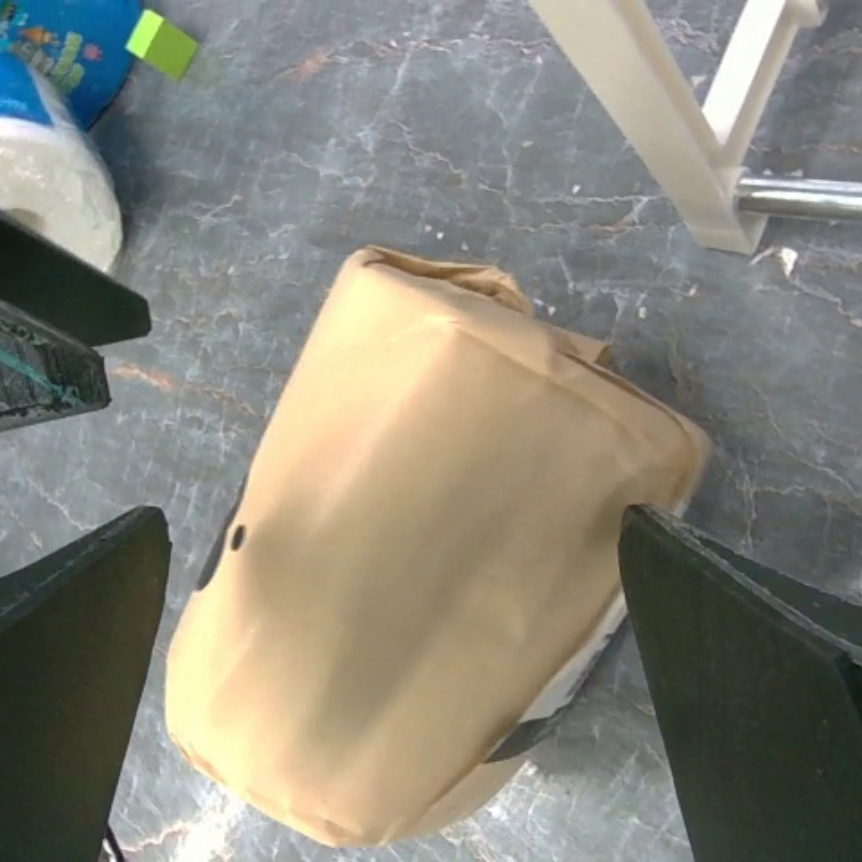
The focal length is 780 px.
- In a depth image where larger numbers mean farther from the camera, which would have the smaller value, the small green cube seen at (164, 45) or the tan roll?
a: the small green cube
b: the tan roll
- b
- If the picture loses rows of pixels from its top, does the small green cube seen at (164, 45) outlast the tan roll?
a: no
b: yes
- a
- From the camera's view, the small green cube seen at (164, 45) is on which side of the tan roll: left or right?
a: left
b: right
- a
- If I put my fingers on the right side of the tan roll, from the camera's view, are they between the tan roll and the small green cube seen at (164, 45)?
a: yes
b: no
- b
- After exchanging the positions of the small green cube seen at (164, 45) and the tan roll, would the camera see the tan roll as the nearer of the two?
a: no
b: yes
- a
